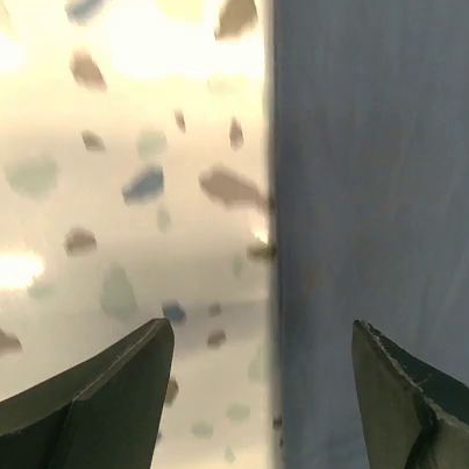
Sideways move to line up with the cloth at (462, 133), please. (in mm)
Probably 86 millimeters to the right.
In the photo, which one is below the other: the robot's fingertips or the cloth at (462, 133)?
The robot's fingertips appear below the cloth at (462, 133) in the photo.
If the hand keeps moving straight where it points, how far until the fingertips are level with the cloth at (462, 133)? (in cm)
8.9 centimeters more.
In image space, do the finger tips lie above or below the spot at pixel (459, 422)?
In the 2D image, the finger tips are above the spot at pixel (459, 422).
